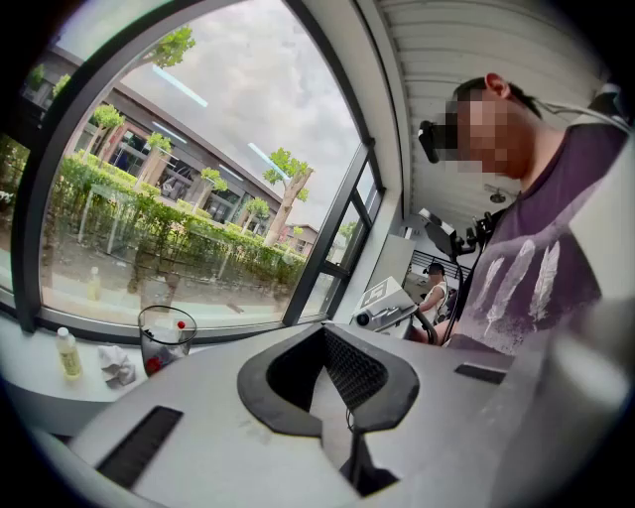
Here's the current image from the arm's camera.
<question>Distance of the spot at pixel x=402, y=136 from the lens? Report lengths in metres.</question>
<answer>1.227</answer>
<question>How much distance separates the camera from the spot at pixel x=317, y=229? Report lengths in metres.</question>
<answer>1.325</answer>
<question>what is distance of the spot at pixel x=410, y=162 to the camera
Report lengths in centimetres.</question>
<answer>155.7</answer>
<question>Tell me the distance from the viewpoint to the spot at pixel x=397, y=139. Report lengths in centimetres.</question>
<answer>125.6</answer>
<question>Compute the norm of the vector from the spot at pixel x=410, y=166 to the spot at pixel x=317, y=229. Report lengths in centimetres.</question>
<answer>153.6</answer>
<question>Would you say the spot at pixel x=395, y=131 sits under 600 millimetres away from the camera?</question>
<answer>no</answer>
